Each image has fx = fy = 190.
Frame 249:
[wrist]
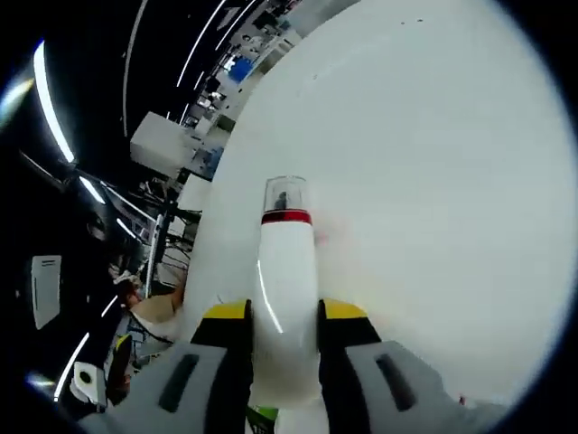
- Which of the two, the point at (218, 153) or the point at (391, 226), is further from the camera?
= point at (218, 153)
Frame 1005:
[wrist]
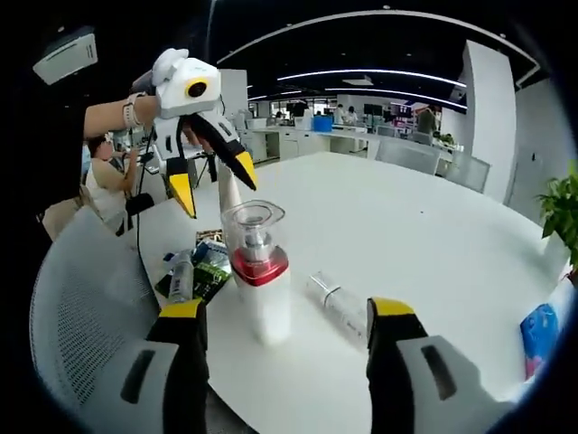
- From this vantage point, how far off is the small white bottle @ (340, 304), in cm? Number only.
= 20.5
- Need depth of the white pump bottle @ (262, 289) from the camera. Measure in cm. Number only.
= 13.3
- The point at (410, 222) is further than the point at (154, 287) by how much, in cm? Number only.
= 15.9
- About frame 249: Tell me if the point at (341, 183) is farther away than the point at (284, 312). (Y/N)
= Y
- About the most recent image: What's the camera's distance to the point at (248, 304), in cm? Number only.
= 15.0
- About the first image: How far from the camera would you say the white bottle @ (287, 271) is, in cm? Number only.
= 9.8
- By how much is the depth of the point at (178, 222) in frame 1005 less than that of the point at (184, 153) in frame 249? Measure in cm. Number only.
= 310.2
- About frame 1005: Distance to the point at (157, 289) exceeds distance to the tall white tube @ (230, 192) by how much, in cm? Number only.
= 7.3
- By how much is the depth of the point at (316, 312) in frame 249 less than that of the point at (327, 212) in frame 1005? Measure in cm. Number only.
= 37.0
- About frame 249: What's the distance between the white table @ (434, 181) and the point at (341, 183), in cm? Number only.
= 7.8
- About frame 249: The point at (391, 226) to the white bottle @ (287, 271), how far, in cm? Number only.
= 7.0
